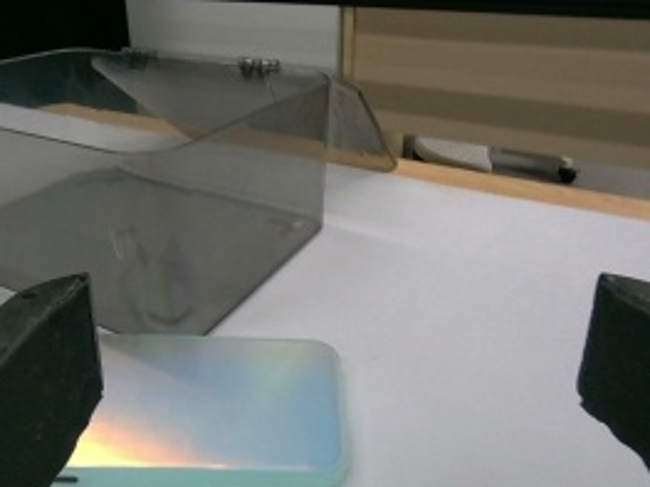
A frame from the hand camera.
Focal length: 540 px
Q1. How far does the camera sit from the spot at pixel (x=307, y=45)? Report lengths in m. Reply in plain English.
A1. Estimated at 1.481 m.

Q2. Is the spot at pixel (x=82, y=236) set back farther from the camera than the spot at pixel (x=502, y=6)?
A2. no

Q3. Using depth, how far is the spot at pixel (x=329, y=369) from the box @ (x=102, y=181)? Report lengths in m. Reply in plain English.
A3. They're about 0.125 m apart.

